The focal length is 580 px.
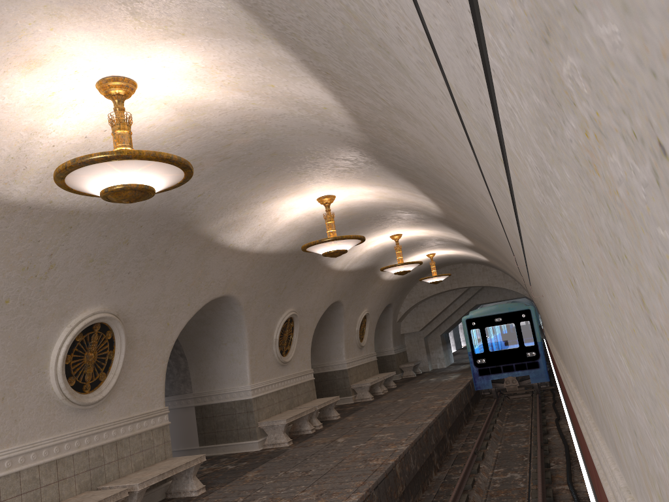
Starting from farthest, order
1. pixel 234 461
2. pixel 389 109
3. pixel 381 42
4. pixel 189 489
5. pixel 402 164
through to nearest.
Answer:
pixel 234 461
pixel 189 489
pixel 402 164
pixel 389 109
pixel 381 42

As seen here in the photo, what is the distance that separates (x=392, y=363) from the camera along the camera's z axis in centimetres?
2243

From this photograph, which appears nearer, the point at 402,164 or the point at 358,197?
the point at 402,164

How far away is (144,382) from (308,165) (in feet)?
12.8

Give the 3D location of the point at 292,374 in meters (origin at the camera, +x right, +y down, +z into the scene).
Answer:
(-0.95, 2.80, 13.09)

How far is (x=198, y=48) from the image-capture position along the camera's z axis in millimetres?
3964

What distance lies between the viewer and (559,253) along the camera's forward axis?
111cm

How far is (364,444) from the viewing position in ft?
32.3

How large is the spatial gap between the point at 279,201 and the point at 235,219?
700 millimetres

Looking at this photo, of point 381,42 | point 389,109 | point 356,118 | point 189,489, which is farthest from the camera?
point 189,489

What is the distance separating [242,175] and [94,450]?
3863 millimetres

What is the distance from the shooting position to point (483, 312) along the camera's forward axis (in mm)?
17566

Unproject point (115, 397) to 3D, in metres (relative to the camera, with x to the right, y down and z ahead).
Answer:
(-2.90, 1.93, 7.66)

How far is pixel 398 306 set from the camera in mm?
22559

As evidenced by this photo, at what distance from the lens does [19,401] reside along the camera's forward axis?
20.5 ft

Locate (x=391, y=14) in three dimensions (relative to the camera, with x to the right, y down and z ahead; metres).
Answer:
(0.14, -0.58, 1.42)

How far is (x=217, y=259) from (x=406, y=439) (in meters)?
4.34

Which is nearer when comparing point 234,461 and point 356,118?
point 356,118

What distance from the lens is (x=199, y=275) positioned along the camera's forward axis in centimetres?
889

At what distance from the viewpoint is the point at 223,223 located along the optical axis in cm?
833

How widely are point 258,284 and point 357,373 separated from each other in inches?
303

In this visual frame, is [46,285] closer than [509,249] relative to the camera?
No

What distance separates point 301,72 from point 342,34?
1508mm
